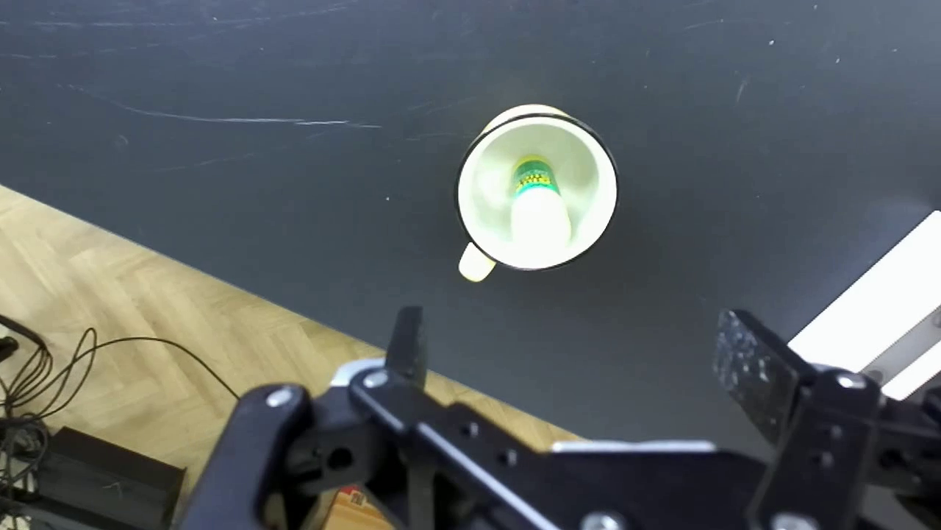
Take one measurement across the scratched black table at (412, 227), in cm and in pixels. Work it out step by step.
Physical size ≈ 62.5 cm
Opposite edges: (102, 227), (913, 227)
Size in the image = 913 - 102 = 811 px
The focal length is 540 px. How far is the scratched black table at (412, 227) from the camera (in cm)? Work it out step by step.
Depth = focal length × physical size / size in the image = 540 × 62.5 / 811 = 41.6 cm
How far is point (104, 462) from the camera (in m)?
1.475
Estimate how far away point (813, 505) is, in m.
0.073
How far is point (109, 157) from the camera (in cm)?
41.3
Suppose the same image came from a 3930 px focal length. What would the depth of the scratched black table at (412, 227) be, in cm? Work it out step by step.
Depth = focal length × physical size / size in the image = 3930 × 62.5 / 811 = 302.9 cm
